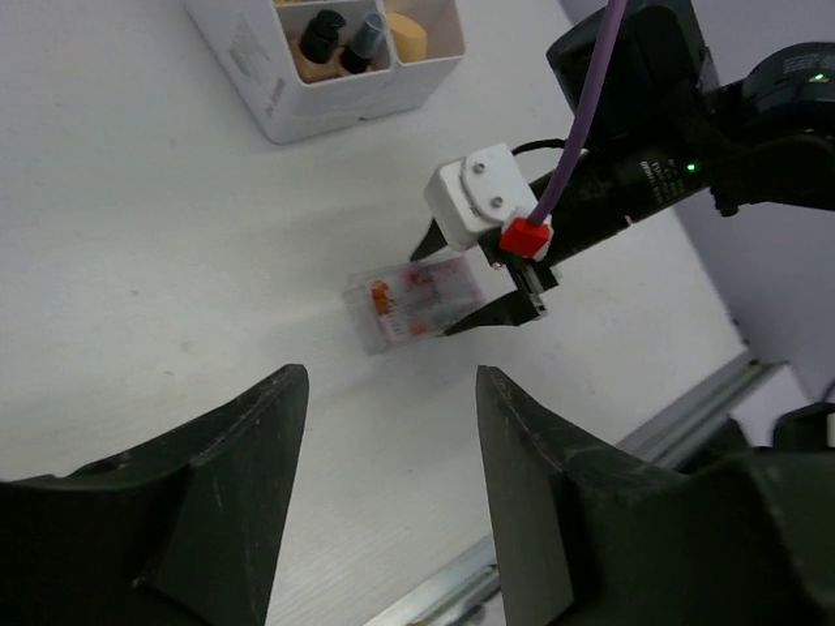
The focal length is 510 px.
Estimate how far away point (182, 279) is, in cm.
33.4
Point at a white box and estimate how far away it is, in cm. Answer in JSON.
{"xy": [328, 110], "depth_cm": 39.7}
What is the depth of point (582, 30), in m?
0.26
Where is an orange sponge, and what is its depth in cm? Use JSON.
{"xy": [411, 31], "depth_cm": 40.9}
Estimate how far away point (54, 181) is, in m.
0.32
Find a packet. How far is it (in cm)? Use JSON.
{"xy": [411, 304], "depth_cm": 40.3}
